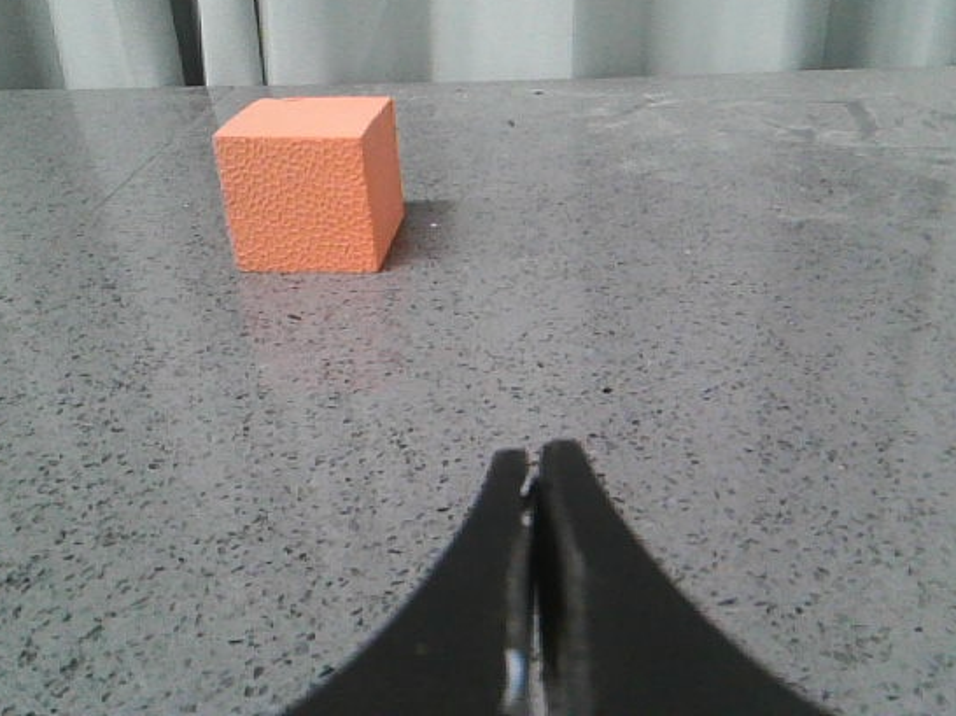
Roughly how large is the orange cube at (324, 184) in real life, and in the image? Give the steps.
Physical size ≈ 8.0 cm
Edges: (221, 184), (401, 184)
Size in the image = 401 − 221 = 180 px
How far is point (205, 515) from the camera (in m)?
0.23
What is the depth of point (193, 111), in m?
0.58
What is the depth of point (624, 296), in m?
0.34
